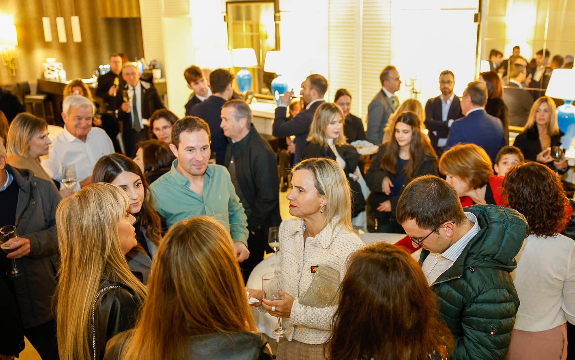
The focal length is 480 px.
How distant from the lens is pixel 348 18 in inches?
257

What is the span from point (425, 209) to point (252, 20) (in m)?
6.83

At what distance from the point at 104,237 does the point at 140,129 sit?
4.80 metres

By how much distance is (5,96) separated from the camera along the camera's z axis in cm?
624

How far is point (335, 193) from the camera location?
7.39 feet

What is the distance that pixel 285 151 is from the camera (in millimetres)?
6551

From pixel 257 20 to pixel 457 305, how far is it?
275 inches

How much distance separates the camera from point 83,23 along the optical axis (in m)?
10.4

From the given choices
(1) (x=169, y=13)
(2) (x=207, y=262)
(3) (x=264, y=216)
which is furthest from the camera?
(1) (x=169, y=13)

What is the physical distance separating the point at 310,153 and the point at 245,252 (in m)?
1.35

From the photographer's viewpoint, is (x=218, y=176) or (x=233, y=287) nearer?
(x=233, y=287)

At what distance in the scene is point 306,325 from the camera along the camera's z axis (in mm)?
2043

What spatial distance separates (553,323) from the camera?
215cm

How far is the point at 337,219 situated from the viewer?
2.24m

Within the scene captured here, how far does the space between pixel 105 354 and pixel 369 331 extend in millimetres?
821

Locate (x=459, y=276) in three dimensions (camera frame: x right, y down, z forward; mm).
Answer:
(605, 339, 1673)

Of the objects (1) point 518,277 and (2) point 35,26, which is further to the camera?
(2) point 35,26

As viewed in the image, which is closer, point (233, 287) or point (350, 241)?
point (233, 287)

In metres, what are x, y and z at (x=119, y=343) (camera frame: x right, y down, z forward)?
(-0.52, 0.51, 1.47)

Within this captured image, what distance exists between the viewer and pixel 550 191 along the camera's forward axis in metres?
2.08

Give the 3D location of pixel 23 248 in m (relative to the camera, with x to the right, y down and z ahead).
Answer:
(-1.41, 0.37, 2.55)

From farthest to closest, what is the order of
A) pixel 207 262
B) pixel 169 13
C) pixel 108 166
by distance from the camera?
1. pixel 169 13
2. pixel 108 166
3. pixel 207 262

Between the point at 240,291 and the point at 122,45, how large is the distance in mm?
10694
